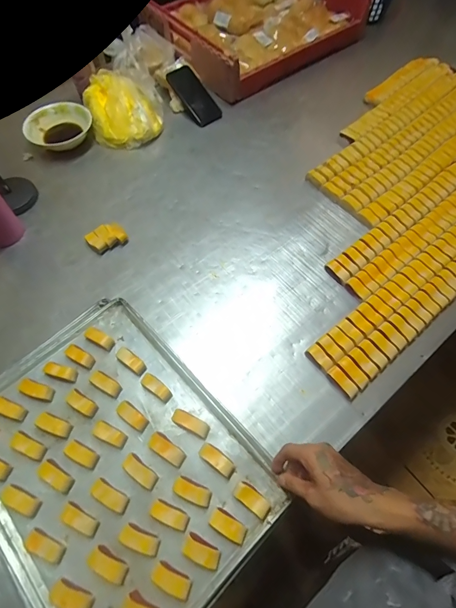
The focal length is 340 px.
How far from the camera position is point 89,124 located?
883mm

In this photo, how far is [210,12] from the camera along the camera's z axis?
1031 millimetres

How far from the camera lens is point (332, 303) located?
674 millimetres

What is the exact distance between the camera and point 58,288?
2.289 ft

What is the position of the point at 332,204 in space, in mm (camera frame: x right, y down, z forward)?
(240, -229, 782)

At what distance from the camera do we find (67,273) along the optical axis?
71.3cm

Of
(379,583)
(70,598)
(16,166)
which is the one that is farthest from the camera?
(16,166)

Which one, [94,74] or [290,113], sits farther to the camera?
[290,113]

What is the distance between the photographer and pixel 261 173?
82.8 centimetres

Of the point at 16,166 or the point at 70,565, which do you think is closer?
the point at 70,565

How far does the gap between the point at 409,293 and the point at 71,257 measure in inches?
27.20

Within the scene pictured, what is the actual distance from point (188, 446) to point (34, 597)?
268mm

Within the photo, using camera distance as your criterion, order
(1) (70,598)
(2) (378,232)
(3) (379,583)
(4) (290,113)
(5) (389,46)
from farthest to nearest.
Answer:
1. (5) (389,46)
2. (4) (290,113)
3. (2) (378,232)
4. (1) (70,598)
5. (3) (379,583)

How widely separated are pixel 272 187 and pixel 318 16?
0.67m

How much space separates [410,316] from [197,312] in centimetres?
40.2

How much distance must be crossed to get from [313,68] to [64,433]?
3.885 feet

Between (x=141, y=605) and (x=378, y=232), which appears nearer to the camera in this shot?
(x=141, y=605)

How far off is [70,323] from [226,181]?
1.585 feet

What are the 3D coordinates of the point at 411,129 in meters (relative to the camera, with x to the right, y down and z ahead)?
(0.458, -0.435, 0.851)

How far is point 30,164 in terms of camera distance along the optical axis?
853 mm

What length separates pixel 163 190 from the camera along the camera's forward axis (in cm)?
82.2

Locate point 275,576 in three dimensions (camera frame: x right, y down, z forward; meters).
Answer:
(0.149, 0.857, 1.072)

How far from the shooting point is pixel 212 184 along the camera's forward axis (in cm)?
82.9
